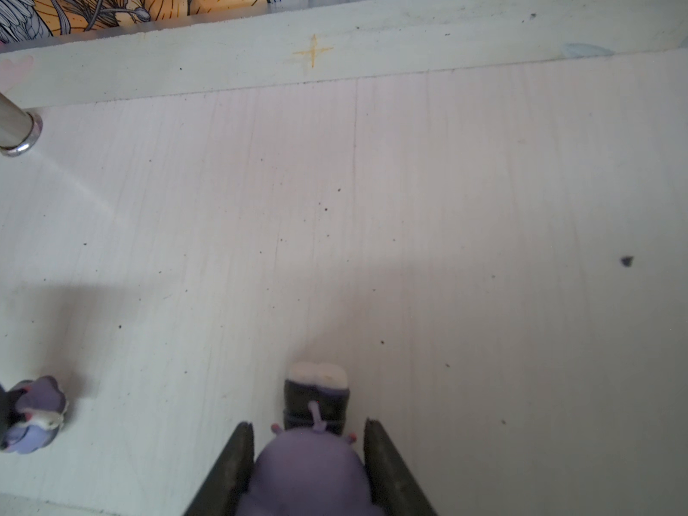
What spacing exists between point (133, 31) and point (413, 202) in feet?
1.212

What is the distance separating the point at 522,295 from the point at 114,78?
376 mm

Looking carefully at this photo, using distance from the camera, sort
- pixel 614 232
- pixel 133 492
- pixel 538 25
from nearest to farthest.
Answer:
pixel 133 492, pixel 614 232, pixel 538 25

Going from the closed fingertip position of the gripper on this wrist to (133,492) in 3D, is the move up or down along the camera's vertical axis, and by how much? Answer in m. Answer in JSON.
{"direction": "down", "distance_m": 0.033}

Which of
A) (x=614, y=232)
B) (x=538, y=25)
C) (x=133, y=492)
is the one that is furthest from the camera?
(x=538, y=25)

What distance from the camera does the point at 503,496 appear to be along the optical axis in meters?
0.100

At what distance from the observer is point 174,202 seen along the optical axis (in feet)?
0.469

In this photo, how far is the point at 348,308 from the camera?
12.2cm

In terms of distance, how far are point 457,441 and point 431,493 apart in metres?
0.019

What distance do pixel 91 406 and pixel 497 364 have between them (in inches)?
6.68

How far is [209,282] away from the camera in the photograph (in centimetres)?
12.8

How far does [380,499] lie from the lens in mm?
63

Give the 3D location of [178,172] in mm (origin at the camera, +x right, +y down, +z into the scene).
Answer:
(-90, -43, 149)

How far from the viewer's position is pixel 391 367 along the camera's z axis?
0.114 m

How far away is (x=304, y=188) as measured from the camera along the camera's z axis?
0.142m

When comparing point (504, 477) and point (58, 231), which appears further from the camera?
point (58, 231)

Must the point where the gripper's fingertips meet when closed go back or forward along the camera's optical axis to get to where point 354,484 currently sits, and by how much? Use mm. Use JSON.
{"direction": "back", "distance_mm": 21}

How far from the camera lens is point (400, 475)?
0.210ft

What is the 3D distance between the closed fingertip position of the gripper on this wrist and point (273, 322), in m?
0.046

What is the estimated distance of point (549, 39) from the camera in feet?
0.811

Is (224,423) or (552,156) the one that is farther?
(552,156)

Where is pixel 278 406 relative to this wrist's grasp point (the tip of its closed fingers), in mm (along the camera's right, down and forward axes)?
(-14, 1, 20)

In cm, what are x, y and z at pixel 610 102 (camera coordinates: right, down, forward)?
(11.6, -6.4, 14.8)

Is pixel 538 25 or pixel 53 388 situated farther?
pixel 538 25

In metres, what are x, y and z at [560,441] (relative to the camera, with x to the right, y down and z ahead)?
(0.073, 0.059, 0.105)

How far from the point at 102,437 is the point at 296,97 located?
7.03 inches
